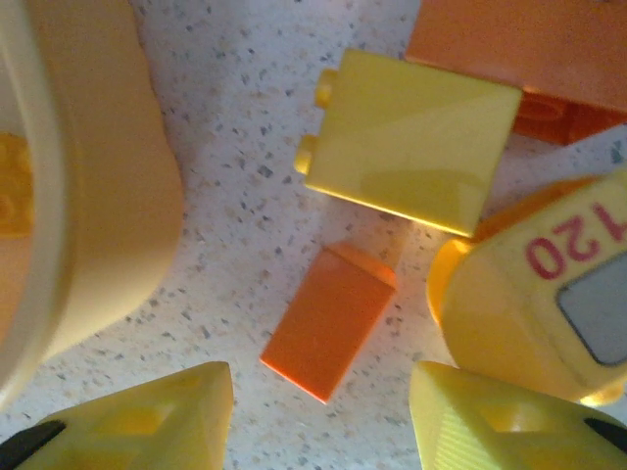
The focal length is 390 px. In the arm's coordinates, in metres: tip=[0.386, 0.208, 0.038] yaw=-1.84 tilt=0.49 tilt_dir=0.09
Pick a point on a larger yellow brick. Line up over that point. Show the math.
Larger yellow brick: at (411, 142)
Where the gripper would land: (320, 381)
Offset right in the image ~ 0.021 m
Offset up in the image ~ 0.055 m
Image right, in the arm's axes = (cos(yaw), sin(yaw)) = (cos(-1.84), sin(-1.84)) = (-0.266, -0.964)
Image up, in the arm's axes = (-sin(yaw), cos(yaw)) = (0.964, -0.266)
Move = offset right * image right + offset up * image up = 0.021 * (-0.266, -0.964) + 0.055 * (0.964, -0.266) = (0.047, -0.035) m
New position = tip + move = (0.386, 0.208) + (0.047, -0.035) = (0.433, 0.173) m
Length of the move = sqrt(0.047**2 + (-0.035)**2) = 0.059 m
Lined up to begin with (within 0.02 m)? 0.059 >= 0.02, so no
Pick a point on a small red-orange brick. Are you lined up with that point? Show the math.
Small red-orange brick: at (328, 334)
Where the gripper would land: (320, 381)
Offset right in the image ~ 0.003 m
Offset up in the image ~ 0.013 m
Image right, in the arm's axes = (cos(yaw), sin(yaw)) = (cos(-1.84), sin(-1.84)) = (-0.266, -0.964)
Image up, in the arm's axes = (-sin(yaw), cos(yaw)) = (0.964, -0.266)
Move = offset right * image right + offset up * image up = 0.003 * (-0.266, -0.964) + 0.013 * (0.964, -0.266) = (0.012, -0.006) m
New position = tip + move = (0.386, 0.208) + (0.012, -0.006) = (0.398, 0.202) m
Length of the move = sqrt(0.012**2 + (-0.006)**2) = 0.013 m
Lined up (within 0.02 m)? 0.013 < 0.02, so yes
